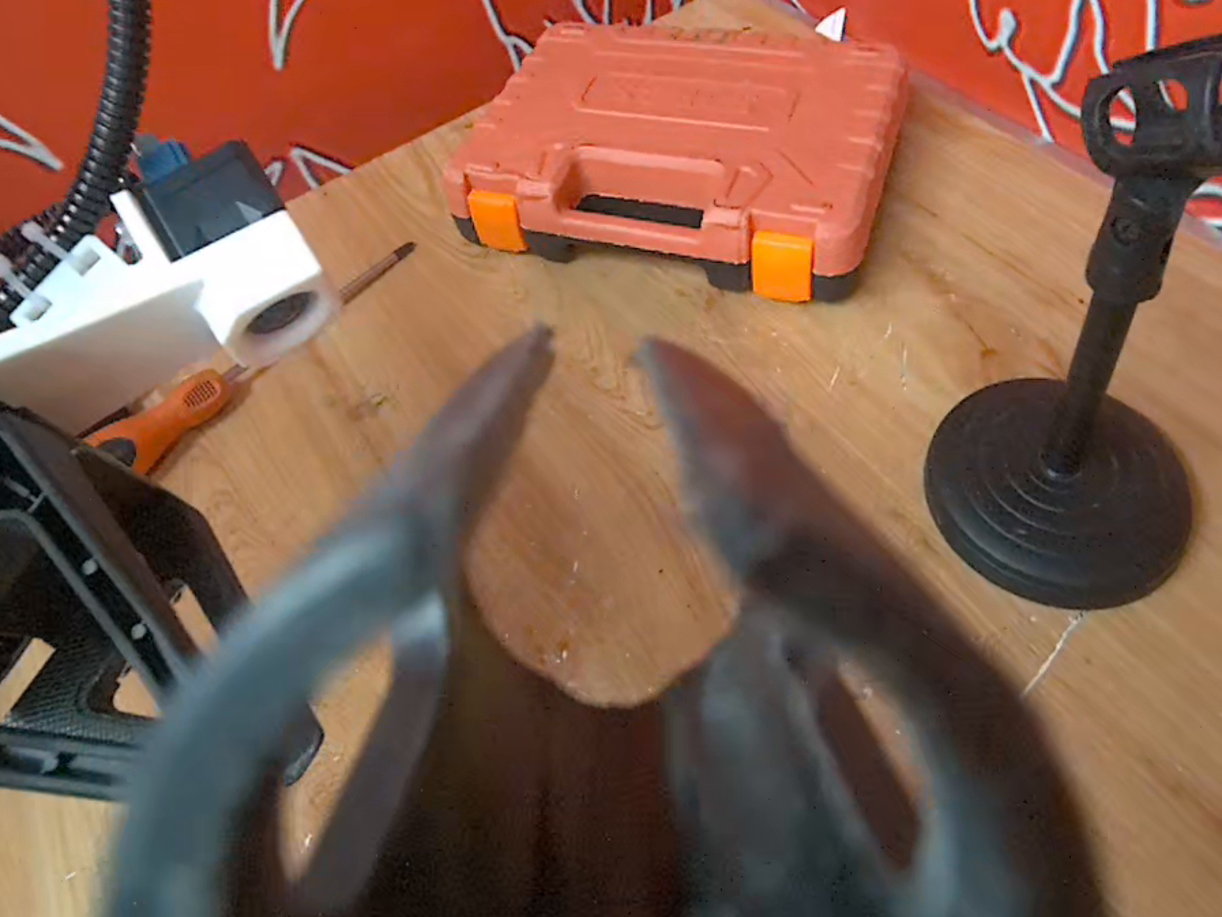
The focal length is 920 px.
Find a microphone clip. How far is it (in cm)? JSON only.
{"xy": [1066, 500], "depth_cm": 41.2}
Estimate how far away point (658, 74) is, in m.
0.627
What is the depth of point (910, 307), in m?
0.531
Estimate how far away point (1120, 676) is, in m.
0.378
